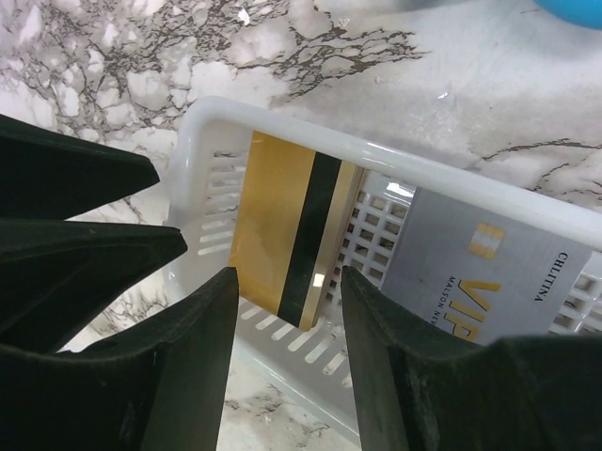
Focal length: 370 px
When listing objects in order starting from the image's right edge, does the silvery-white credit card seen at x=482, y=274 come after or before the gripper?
Before
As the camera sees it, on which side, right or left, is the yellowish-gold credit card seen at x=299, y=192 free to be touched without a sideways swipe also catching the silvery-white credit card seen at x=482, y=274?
Left
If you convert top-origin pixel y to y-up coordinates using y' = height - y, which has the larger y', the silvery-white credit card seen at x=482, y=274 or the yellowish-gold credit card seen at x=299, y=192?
The yellowish-gold credit card
